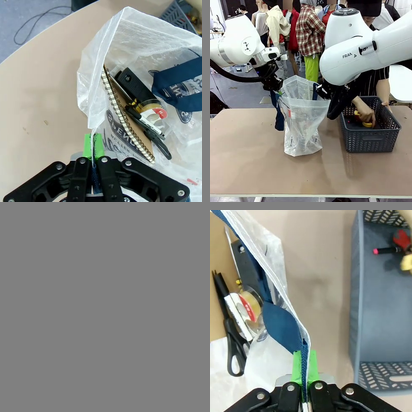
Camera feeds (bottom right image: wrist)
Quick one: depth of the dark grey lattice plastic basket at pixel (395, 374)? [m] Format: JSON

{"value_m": 0.311}

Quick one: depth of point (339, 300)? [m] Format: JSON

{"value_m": 0.364}

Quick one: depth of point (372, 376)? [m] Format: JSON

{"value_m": 0.300}

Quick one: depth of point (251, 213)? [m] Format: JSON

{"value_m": 0.371}

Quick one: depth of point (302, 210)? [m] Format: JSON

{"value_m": 0.364}

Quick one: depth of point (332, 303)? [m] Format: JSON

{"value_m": 0.364}

